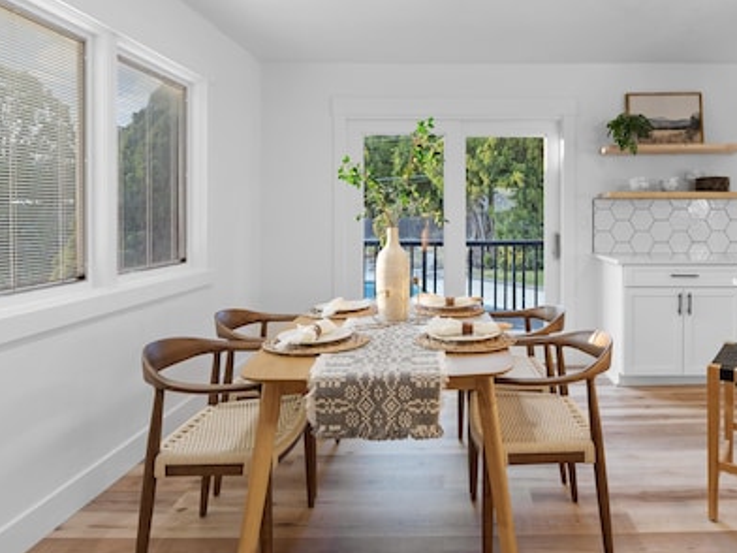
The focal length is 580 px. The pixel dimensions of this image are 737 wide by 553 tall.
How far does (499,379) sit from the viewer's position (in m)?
1.66

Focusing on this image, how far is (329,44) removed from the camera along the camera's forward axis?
12.6ft

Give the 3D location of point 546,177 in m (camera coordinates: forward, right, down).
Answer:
(4.28, 1.38, -0.76)

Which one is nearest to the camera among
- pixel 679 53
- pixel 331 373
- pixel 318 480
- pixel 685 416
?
pixel 331 373

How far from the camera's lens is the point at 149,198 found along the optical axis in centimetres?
322

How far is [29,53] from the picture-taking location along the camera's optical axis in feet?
7.60

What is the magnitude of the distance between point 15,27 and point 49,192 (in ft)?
2.00

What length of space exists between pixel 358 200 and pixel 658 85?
95.6 inches

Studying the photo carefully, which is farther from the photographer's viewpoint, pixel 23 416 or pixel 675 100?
pixel 675 100

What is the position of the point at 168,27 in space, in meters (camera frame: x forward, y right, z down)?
(3.06, -1.00, -1.28)

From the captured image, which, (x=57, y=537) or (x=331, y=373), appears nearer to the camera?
(x=331, y=373)

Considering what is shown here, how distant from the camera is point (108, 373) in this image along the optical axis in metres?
2.67

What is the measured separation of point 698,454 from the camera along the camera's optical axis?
2.62 meters

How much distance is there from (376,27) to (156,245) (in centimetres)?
178

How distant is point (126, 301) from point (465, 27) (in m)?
2.37

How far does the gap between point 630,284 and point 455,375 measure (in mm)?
2559

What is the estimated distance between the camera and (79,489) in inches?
99.3

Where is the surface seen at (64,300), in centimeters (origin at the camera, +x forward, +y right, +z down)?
(244, -114, 8)

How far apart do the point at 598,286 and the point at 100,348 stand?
3.23 metres

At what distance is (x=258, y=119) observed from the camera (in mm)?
4388

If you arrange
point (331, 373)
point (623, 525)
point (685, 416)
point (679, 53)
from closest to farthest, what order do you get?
point (331, 373) < point (623, 525) < point (685, 416) < point (679, 53)

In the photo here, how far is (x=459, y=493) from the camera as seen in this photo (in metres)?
2.42
